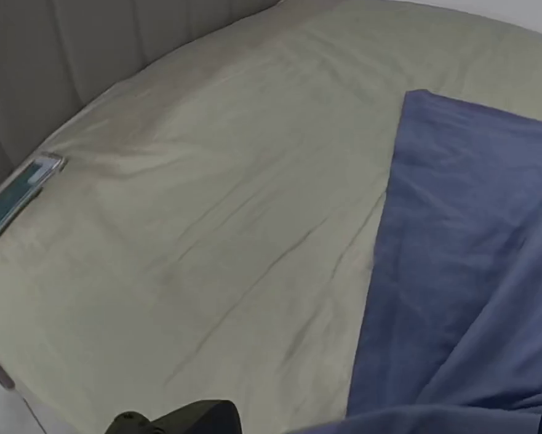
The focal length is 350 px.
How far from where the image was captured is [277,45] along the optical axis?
615 millimetres

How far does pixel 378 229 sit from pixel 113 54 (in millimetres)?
584

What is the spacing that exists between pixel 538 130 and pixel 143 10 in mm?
709

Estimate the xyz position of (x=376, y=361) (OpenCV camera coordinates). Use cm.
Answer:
(6.0, 8.7, 19.2)

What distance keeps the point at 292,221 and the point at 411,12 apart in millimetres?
816

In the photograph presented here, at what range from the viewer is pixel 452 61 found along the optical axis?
1.669 ft

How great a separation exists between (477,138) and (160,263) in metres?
0.347

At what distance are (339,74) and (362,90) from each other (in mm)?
67

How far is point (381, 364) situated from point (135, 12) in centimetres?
70.2

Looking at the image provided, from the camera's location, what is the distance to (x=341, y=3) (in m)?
0.882

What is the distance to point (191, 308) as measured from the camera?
0.242m

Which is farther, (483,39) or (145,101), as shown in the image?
(483,39)

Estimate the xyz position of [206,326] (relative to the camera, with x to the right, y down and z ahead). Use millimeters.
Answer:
(-46, 71, 229)

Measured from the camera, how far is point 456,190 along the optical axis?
0.285m

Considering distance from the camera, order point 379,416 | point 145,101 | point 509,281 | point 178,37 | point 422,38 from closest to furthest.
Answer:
point 379,416, point 509,281, point 145,101, point 422,38, point 178,37

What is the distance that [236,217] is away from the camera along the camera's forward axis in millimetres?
300

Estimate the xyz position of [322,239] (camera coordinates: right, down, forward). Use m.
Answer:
(0.039, 0.017, 0.268)

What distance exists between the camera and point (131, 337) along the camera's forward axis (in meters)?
0.233

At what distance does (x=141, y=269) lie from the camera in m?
0.275

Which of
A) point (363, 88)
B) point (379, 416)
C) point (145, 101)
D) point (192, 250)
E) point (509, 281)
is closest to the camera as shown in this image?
point (379, 416)

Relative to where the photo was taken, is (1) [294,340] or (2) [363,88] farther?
(2) [363,88]

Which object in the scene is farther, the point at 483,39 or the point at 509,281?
the point at 483,39

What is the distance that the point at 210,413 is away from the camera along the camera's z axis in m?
0.086
